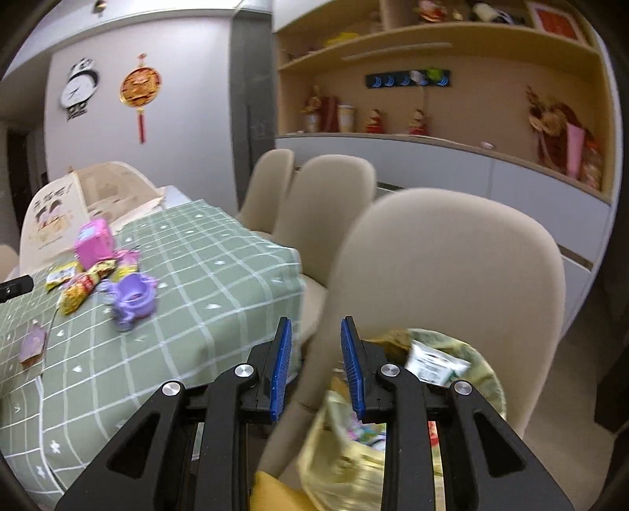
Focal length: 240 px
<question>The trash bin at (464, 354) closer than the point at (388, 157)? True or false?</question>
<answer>true</answer>
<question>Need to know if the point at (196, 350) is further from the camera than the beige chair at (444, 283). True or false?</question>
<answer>false</answer>
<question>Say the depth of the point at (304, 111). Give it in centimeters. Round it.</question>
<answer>~134 centimeters</answer>
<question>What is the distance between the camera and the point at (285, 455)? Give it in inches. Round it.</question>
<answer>~14 inches</answer>
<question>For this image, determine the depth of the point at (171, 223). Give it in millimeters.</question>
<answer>~533 millimeters</answer>
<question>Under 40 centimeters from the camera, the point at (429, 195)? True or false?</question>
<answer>true</answer>
